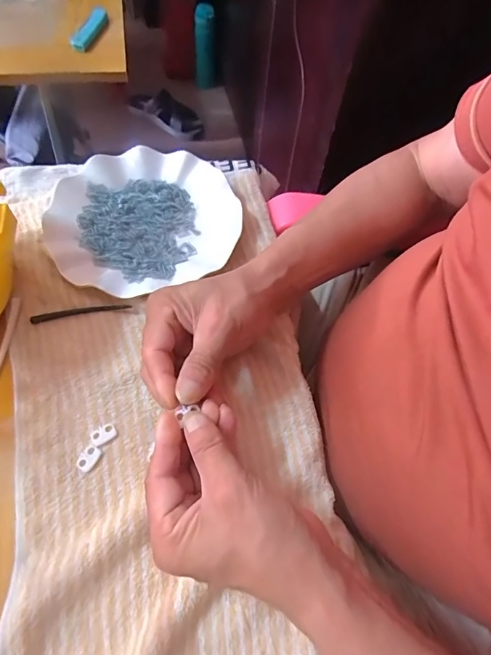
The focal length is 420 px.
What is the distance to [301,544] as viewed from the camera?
0.739 feet

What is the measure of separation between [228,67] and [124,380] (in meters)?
1.344

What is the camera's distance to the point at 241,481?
23.3 cm

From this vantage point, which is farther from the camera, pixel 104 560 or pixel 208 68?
pixel 208 68

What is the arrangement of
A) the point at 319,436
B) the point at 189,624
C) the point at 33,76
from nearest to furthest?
the point at 189,624
the point at 319,436
the point at 33,76

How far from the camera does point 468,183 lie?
381 mm

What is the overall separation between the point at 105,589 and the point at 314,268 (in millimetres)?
283

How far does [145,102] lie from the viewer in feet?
4.191

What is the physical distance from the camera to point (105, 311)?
1.221 feet

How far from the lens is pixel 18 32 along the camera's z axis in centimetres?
69.8

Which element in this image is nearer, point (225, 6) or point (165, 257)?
point (165, 257)

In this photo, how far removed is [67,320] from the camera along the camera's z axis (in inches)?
14.47

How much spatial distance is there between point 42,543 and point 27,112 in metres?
0.965

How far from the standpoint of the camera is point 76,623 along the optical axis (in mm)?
266

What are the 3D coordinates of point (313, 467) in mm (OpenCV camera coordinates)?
(52, 107, 320)

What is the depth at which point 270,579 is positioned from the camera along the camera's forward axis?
0.213m

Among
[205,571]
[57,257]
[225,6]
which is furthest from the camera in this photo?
[225,6]

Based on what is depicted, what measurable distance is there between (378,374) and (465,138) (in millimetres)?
204

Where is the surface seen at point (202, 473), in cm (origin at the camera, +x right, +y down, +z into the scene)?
(-2.5, 8.6, 24.6)

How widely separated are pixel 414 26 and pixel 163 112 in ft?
3.459

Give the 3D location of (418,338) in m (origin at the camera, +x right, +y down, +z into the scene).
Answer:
(0.117, 0.008, 0.282)

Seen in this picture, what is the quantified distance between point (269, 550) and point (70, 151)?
1177 millimetres
